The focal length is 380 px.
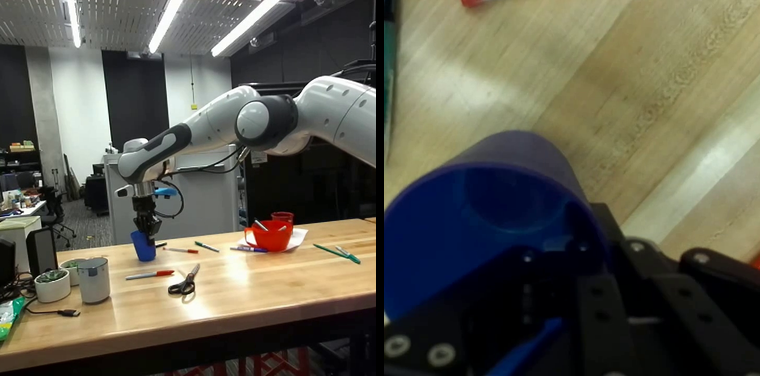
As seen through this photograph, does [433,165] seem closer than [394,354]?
No

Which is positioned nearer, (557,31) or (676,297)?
(676,297)

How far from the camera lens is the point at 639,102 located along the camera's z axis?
0.219 m

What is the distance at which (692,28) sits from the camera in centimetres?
21.2

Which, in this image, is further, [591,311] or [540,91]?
[540,91]

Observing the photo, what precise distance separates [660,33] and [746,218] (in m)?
0.121

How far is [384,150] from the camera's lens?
0.197 meters

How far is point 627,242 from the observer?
0.135m

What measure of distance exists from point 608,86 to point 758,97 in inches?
3.30

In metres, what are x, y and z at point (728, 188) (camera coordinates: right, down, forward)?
(0.091, 0.000, 0.241)

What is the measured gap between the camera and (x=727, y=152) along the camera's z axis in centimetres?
23.5

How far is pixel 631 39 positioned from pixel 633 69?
0.015m

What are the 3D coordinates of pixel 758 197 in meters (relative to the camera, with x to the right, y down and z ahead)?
(0.109, 0.006, 0.245)

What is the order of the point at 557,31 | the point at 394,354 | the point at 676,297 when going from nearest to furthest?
the point at 394,354
the point at 676,297
the point at 557,31

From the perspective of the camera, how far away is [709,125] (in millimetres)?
228

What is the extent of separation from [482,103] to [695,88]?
0.117 metres

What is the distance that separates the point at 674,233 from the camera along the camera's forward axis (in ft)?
0.802

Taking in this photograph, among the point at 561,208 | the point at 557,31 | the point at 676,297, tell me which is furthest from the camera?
the point at 561,208

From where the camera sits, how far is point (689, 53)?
0.216m

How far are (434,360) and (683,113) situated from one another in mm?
188

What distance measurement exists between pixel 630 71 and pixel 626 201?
0.074m

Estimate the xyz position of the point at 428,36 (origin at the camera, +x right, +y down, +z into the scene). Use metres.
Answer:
(-0.075, -0.079, 0.193)

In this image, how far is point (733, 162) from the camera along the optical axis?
0.776 feet
